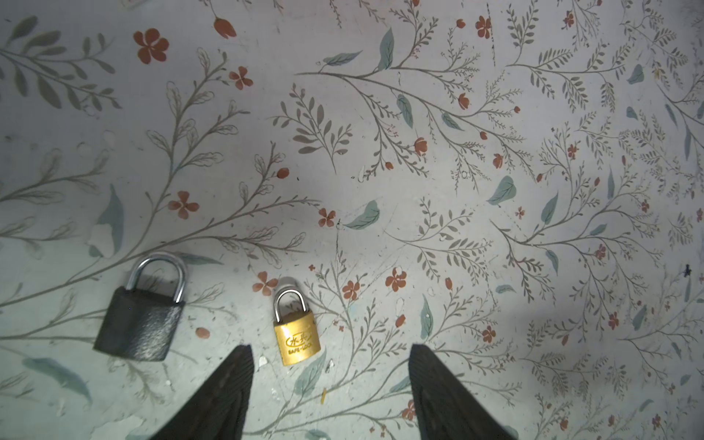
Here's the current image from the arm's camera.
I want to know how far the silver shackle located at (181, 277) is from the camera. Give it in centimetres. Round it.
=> 13 centimetres.
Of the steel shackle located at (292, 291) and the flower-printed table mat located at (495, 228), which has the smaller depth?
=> The steel shackle.
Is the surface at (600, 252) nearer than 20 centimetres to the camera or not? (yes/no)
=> No.
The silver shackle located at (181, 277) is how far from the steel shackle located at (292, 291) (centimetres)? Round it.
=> 6 centimetres.
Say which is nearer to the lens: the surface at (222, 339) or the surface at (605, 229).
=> The surface at (222, 339).
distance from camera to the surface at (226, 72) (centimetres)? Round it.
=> 14 centimetres.
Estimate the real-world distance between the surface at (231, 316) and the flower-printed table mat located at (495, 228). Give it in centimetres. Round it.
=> 21 centimetres.
